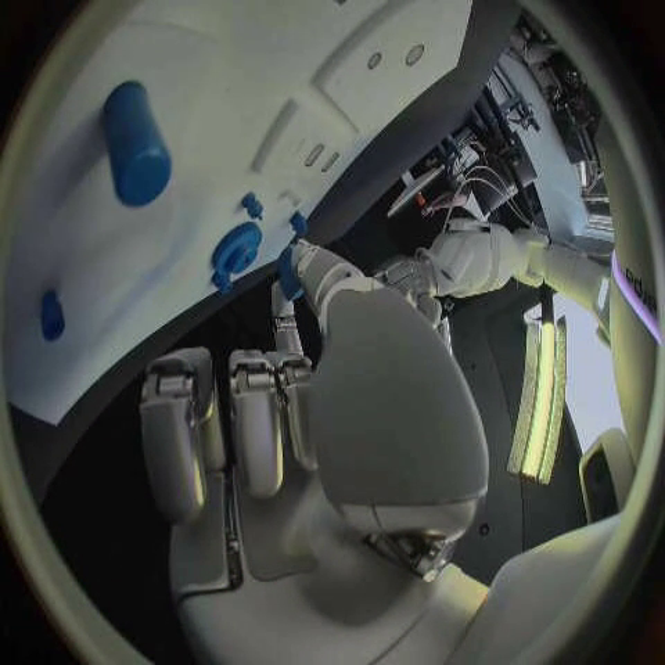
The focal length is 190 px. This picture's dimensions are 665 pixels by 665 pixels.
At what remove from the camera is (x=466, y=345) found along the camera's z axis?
191.5cm

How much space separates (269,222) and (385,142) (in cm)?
21.2

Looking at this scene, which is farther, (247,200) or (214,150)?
(247,200)

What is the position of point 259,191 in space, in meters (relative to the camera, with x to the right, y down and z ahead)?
(-0.061, -0.103, 0.145)

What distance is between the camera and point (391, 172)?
0.41m

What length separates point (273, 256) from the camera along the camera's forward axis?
1.062ft

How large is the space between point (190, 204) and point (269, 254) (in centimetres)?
20.5

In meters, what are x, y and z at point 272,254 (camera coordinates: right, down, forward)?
(-0.097, -0.111, 0.308)

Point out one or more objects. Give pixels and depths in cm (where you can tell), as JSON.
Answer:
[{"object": "cylinder", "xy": [137, 142]}, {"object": "disc", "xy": [234, 252], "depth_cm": 17.4}]

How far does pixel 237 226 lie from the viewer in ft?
0.53

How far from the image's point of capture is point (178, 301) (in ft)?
0.54

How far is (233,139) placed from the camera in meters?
0.08

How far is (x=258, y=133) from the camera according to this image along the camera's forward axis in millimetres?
90

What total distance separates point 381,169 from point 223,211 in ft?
1.17

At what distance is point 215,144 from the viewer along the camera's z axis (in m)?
0.07

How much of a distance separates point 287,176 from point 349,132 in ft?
0.25

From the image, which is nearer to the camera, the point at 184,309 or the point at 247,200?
the point at 247,200

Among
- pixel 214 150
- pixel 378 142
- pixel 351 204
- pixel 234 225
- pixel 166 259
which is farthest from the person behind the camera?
pixel 351 204
